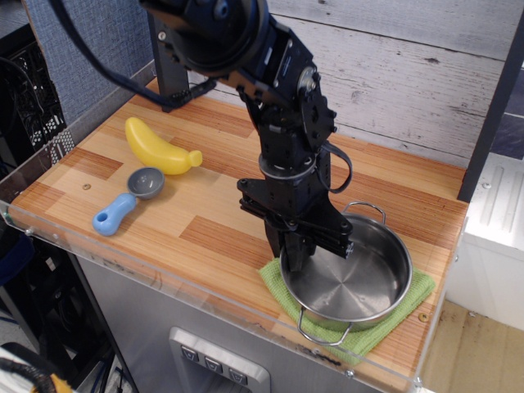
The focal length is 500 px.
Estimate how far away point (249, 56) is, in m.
0.226
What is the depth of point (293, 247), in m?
0.387
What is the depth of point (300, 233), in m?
0.375
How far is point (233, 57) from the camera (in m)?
0.229
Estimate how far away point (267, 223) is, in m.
0.390
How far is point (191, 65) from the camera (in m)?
0.234
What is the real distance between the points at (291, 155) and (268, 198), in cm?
5.6
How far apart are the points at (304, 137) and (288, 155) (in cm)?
1.9
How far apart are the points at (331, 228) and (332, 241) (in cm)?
1.8
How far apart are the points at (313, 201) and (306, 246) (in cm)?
3.6
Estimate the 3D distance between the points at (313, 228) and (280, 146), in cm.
8.3
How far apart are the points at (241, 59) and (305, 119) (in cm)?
8.6
